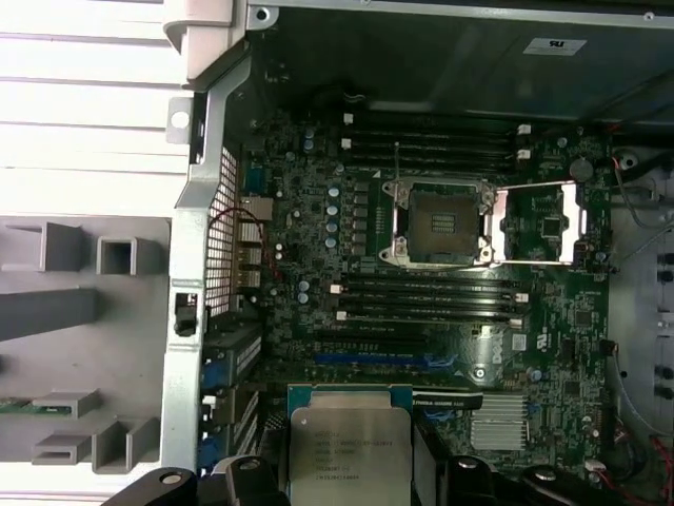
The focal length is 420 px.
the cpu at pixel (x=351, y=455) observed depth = 14.1 centimeters
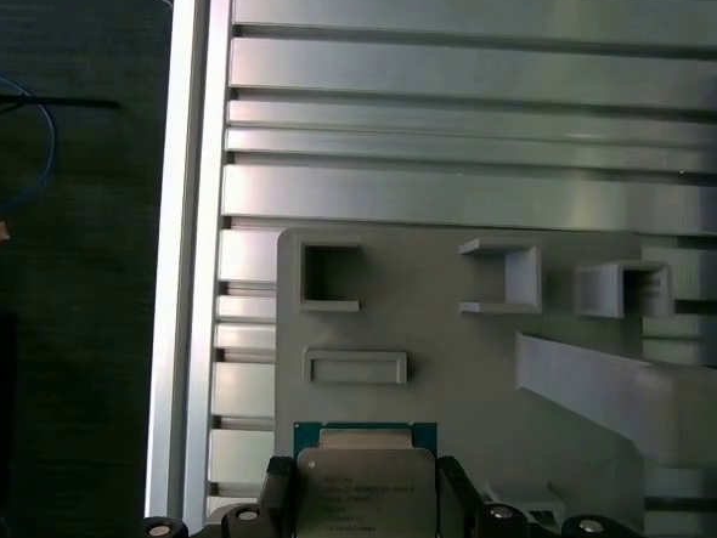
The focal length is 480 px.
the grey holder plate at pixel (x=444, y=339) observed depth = 28.3 centimeters
